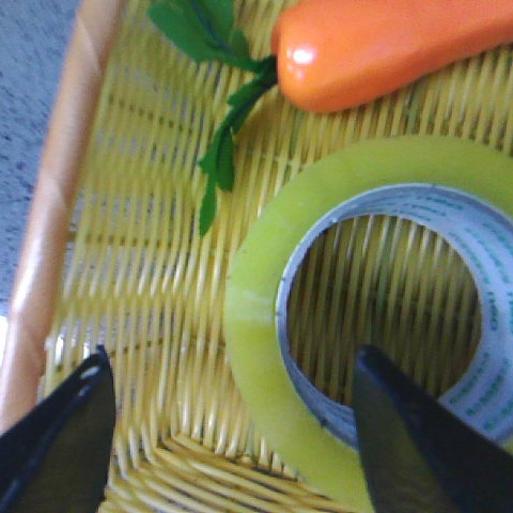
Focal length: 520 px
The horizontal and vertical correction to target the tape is 6.9 centimeters right and 3.2 centimeters up.
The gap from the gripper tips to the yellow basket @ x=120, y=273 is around 7.6 centimeters.
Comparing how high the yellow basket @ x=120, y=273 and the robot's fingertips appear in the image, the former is higher.
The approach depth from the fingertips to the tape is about 5.1 centimeters.
